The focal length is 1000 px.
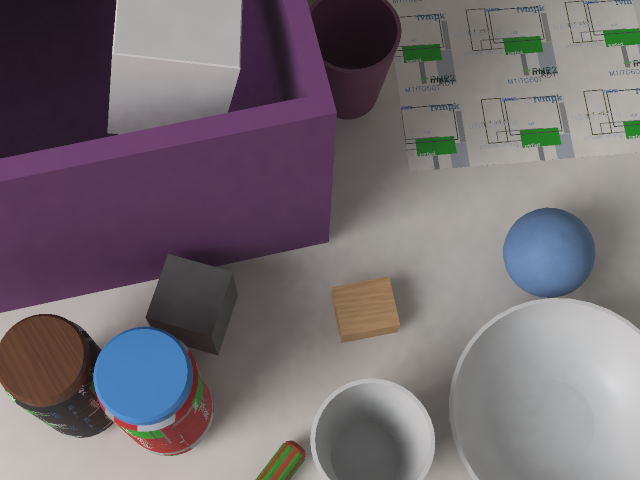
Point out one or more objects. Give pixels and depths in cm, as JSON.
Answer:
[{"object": "jar", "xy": [154, 390], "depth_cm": 59.4}, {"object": "cup", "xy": [356, 47], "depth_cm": 79.9}]

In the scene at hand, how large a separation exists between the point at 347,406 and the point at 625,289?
24.3cm

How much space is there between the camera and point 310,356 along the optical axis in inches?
29.28

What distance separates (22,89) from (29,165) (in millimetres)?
283

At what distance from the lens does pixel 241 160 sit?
1.959 ft

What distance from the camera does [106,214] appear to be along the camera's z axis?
0.626 meters

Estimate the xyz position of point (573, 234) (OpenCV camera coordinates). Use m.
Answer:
(0.180, -0.004, 0.710)

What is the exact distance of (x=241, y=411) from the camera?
28.71 inches

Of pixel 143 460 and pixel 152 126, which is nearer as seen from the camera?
pixel 152 126

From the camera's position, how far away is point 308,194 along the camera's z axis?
672 millimetres

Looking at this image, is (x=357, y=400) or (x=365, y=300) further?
(x=365, y=300)

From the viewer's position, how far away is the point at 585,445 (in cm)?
72.0

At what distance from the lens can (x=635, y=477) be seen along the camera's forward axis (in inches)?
27.27

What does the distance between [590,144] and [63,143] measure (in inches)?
16.67

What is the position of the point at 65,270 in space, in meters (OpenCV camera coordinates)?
(-0.179, 0.021, 0.700)

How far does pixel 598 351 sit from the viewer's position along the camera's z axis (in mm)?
728

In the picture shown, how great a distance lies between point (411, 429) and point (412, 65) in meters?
0.312
